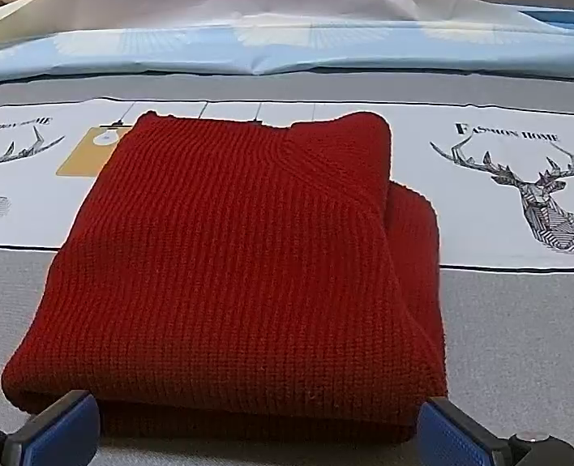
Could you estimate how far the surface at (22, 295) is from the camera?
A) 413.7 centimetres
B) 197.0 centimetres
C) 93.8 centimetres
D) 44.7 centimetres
D)
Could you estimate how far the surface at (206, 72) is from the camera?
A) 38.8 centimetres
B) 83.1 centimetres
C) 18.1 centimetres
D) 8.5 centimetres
B)
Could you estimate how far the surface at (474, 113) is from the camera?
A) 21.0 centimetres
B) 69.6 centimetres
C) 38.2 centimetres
B)
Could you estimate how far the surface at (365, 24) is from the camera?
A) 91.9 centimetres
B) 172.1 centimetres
A)
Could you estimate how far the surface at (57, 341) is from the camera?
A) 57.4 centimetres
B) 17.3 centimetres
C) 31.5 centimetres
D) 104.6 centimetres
C)
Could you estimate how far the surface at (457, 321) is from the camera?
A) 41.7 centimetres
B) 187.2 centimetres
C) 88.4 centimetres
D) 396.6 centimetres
A)
